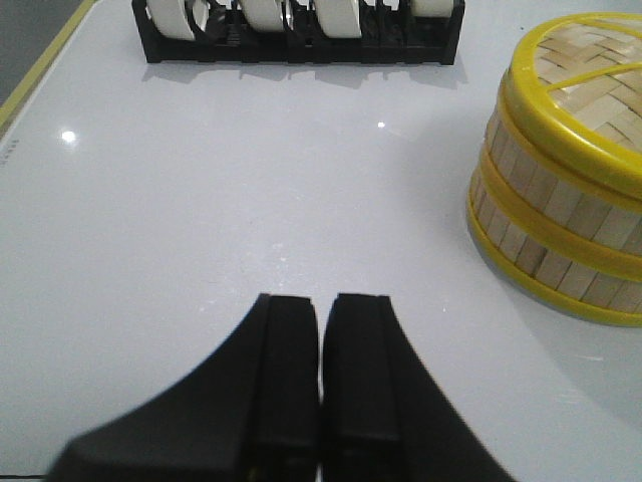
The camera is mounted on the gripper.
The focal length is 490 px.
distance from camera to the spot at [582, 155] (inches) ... 12.1
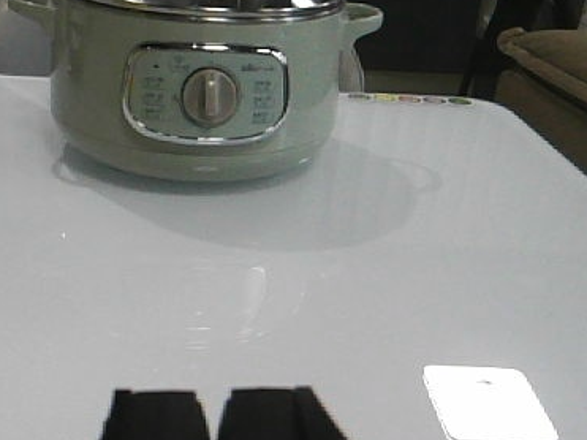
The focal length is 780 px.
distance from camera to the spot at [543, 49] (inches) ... 64.3
